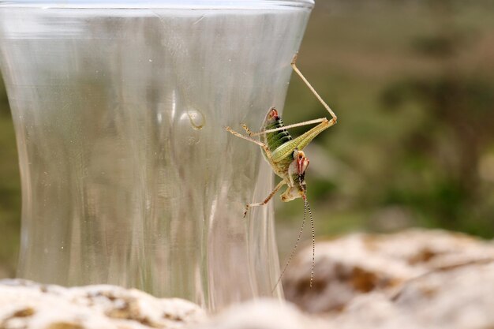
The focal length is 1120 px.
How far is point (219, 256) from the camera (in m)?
0.244
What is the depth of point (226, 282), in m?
0.244
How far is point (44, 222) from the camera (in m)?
0.248
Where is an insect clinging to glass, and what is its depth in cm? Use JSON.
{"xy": [288, 157], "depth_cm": 25.6}
